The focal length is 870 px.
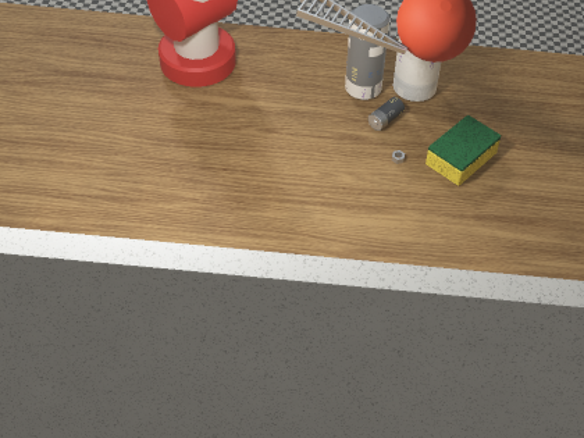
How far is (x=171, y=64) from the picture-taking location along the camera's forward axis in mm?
1224

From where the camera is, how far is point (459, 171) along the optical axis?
1109 mm

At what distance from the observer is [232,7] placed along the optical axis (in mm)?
1195

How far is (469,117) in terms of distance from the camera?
1.16 metres

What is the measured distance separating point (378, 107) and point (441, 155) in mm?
127

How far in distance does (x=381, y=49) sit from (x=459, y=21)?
343mm

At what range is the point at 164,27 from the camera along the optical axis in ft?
3.91

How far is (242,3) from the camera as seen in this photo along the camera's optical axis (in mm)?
2633

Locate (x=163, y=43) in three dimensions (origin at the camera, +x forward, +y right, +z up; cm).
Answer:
(125.0, -18.4, 25.2)

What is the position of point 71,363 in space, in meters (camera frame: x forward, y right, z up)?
(0.646, -0.160, -0.105)

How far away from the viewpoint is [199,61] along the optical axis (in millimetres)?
1226

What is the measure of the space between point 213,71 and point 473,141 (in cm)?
37.7

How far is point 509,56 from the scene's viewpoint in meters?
1.30
